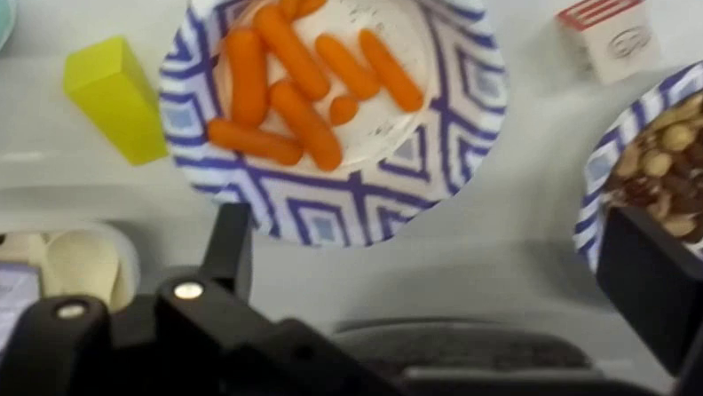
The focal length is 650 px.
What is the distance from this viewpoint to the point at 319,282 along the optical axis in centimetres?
37.9

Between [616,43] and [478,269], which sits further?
[478,269]

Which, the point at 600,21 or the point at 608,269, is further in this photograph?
the point at 600,21

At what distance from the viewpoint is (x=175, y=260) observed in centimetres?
36.1

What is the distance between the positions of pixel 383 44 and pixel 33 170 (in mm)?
188

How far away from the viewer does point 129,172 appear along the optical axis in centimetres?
33.0

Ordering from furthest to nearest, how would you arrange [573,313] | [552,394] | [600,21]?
1. [573,313]
2. [600,21]
3. [552,394]

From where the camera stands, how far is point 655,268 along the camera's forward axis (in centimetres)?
14.1

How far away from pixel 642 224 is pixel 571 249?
242mm

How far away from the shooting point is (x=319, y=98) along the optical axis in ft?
1.01

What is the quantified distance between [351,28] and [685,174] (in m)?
0.19

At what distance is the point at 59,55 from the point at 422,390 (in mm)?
267

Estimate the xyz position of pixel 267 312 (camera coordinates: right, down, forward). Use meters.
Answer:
(-0.050, 0.068, 0.387)

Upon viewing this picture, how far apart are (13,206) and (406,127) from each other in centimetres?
20.9

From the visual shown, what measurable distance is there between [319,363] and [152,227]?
10.95 inches

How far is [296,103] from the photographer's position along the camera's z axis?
0.30m

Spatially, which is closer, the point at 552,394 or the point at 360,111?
the point at 552,394

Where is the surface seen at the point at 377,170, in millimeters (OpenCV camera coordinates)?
(13, -14, 331)

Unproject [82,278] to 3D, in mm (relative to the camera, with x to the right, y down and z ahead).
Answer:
(-146, 43, 345)

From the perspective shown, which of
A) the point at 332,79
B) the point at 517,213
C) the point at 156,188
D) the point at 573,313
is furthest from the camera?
the point at 573,313

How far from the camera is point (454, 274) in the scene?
38.5 cm

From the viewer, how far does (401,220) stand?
31.5 cm

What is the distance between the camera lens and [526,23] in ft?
1.02
